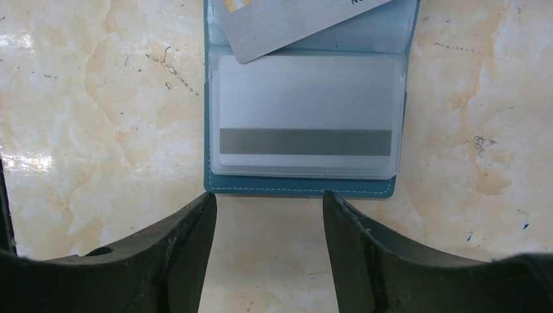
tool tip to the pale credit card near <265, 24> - 0.085 metres
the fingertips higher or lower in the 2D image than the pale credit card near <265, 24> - lower
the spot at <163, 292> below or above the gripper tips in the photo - below
